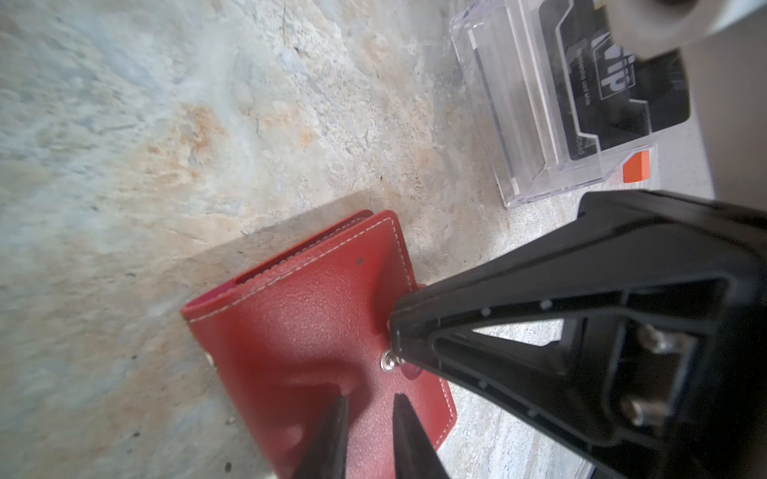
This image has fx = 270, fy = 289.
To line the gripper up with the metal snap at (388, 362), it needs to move 0.9 centimetres to the right.
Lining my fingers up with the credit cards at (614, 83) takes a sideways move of 13.7 centimetres to the right.
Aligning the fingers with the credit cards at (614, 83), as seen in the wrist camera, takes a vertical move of 10.1 centimetres up.
